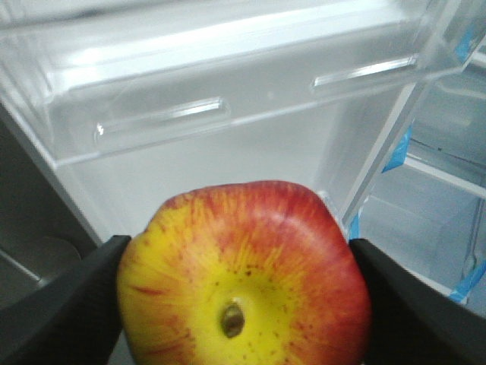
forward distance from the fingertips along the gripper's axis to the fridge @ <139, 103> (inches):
5
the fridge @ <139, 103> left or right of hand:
left
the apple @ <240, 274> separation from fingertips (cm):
3
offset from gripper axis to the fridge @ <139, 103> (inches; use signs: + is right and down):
[-3, -1]
